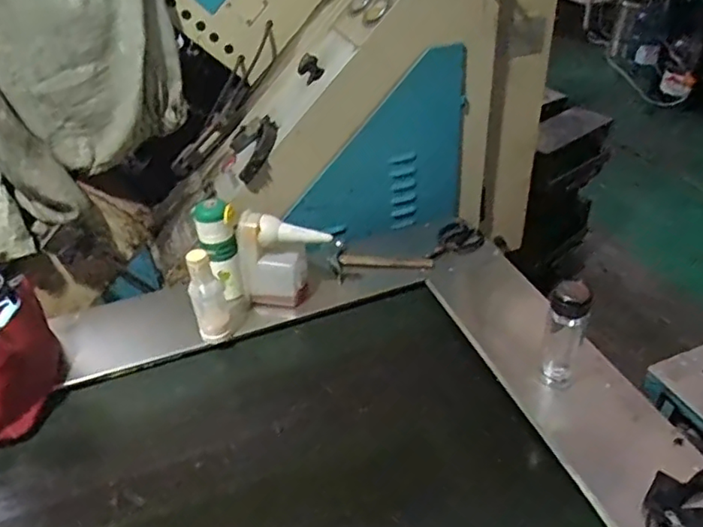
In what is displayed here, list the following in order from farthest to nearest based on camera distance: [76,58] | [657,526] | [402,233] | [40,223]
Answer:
[402,233]
[40,223]
[76,58]
[657,526]

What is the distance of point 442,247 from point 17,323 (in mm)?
897

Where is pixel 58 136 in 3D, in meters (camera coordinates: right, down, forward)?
(-0.657, -0.286, 1.365)

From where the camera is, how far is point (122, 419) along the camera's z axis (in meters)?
1.162

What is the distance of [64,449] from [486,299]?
930 millimetres

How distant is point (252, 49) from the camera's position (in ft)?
4.872

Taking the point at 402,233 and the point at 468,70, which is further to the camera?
the point at 402,233

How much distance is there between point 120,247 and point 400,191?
747 mm

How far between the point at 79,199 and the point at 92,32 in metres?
0.381

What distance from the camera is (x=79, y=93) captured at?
1345 mm

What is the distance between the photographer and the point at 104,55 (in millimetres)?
1324

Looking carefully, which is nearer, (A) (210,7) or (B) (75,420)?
(B) (75,420)

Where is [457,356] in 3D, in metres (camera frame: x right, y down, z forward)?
(0.216, 0.189, 1.207)

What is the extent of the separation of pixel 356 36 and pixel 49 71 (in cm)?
66.2

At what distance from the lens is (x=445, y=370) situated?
1209 mm

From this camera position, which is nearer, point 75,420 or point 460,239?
point 75,420

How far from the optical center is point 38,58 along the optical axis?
4.185 feet

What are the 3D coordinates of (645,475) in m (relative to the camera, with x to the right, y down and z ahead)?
(0.471, 0.340, 0.936)

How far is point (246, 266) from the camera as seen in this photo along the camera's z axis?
49.73 inches

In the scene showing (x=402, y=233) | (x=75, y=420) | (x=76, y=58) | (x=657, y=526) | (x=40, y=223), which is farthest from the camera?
(x=402, y=233)

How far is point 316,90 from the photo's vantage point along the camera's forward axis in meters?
1.372

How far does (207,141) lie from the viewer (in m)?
1.524

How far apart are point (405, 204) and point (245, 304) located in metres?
0.538
